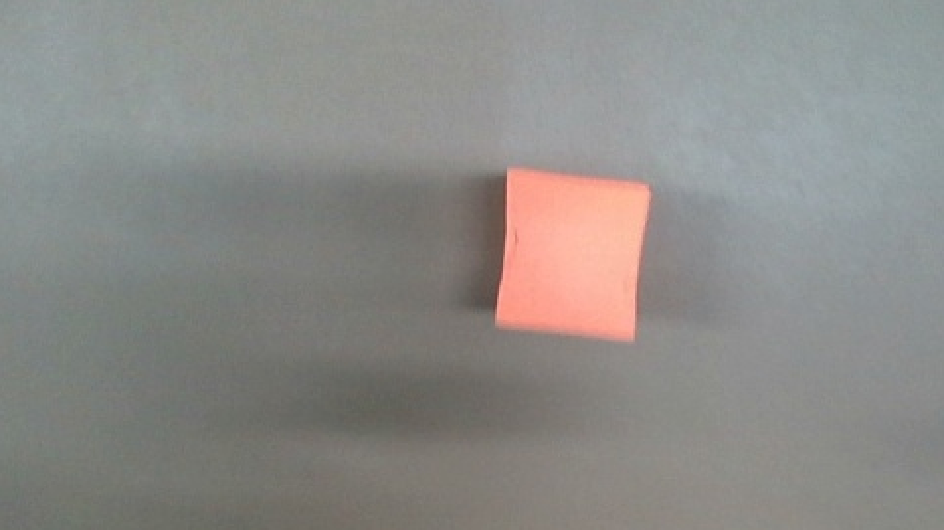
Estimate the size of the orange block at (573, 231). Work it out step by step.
Physical span ≈ 6.6 cm
Opposite edges: (562, 333), (579, 177)
Apparent span = √((579 − 562)² + (333 − 177)²) = 157 px
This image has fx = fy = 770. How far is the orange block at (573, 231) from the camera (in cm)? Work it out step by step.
Depth = focal length × physical span ÷ apparent span = 770 × 6.6 ÷ 157 = 32.4 cm
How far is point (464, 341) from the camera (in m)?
0.384
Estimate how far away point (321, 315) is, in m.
0.383
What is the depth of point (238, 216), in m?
0.372
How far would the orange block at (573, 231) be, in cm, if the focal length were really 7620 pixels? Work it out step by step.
Depth = focal length × physical span ÷ apparent span = 7620 × 6.6 ÷ 157 = 320.3 cm
